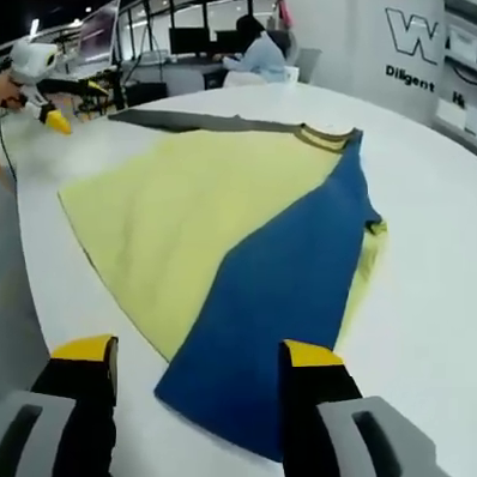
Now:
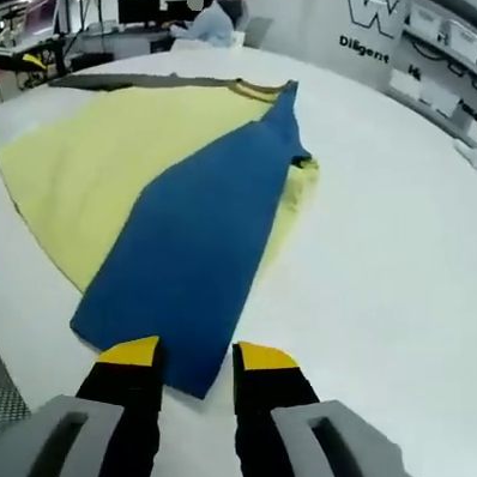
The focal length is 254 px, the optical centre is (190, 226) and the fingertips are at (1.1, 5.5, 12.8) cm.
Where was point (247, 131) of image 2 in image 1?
[318, 186]
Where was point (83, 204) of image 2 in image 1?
[162, 262]
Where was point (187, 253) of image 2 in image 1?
[273, 325]
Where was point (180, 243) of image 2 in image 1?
[266, 314]
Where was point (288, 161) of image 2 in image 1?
[361, 226]
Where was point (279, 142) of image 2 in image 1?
[350, 200]
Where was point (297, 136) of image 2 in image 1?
[367, 194]
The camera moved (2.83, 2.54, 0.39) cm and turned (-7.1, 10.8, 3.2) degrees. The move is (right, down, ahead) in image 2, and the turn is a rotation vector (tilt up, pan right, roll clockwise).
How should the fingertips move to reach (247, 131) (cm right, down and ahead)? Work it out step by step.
Same point in image 1: (318, 186)
Lens distortion: too large to triangulate
Estimated depth: about 23.5 cm
Right of the camera: about 5.7 cm
Down from the camera: about -9.4 cm
Offset = (right, down, depth) - fingertips = (5.7, -9.4, 23.5) - (1.1, 5.5, 12.8) = (4.6, -14.9, 10.7) cm
Would the fingertips close on that exact spot? no
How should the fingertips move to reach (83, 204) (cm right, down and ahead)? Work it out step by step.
Same point in image 1: (162, 262)
Lens distortion: too large to triangulate
Estimated depth: about 19.6 cm
Right of the camera: about -8.8 cm
Down from the camera: about -1.8 cm
Offset = (right, down, depth) - fingertips = (-8.8, -1.8, 19.6) - (1.1, 5.5, 12.8) = (-9.9, -7.3, 6.8) cm
Would the fingertips close on that exact spot? no
